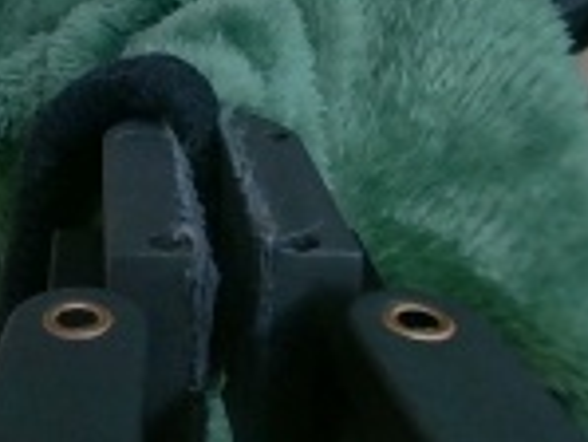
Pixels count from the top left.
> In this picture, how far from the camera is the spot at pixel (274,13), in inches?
The spot at pixel (274,13) lies at roughly 5.1 in from the camera.
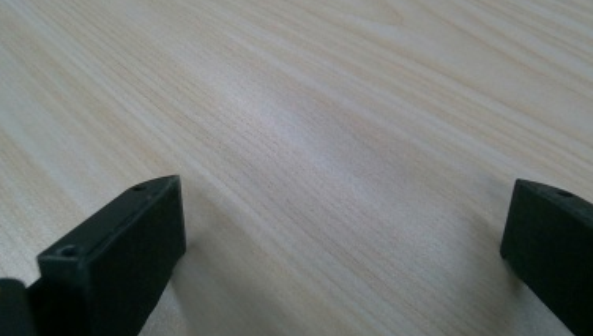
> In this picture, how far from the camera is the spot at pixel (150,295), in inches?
The spot at pixel (150,295) lies at roughly 2.7 in from the camera.
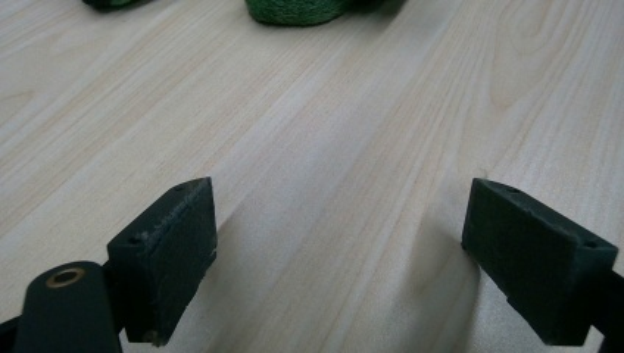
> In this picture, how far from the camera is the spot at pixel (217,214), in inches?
The spot at pixel (217,214) lies at roughly 4.3 in from the camera.
